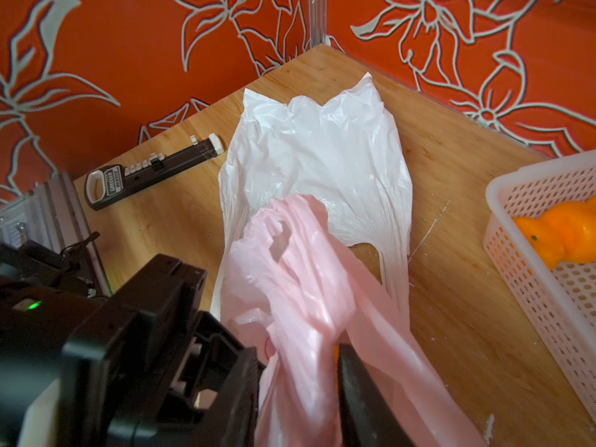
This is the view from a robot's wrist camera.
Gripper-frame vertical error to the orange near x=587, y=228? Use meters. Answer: The up/down move of the end effector in its own frame that lines it up with the orange near x=587, y=228 is 0.06 meters down.
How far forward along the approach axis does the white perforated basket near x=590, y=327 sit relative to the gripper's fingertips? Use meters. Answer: Something like 0.10 meters.
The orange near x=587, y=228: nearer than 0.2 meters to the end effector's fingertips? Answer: No
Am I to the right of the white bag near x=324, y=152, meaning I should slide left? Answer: No
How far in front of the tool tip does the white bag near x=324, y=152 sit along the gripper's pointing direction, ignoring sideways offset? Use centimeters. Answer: Something like 42 centimeters.
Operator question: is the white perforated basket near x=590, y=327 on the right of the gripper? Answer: Yes
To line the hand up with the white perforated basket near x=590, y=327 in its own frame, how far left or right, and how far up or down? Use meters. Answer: Move 0.26 meters to the right and 0.10 meters down.
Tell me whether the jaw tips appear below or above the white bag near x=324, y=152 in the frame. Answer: The jaw tips appear below the white bag near x=324, y=152 in the frame.
